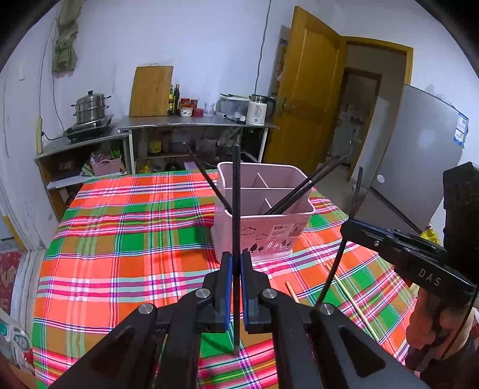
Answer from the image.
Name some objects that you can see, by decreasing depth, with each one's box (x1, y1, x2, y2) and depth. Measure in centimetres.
clear plastic container: [220, 95, 250, 122]; 136.0 cm
wooden door: [265, 6, 347, 174]; 129.5 cm
dark glass bottle: [173, 84, 180, 115]; 123.2 cm
white electric kettle: [246, 95, 276, 126]; 119.5 cm
wooden cutting board: [129, 66, 173, 117]; 109.4 cm
pink plastic basket: [90, 157, 122, 176]; 95.0 cm
pink plastic basket: [211, 162, 314, 262]; 29.5 cm

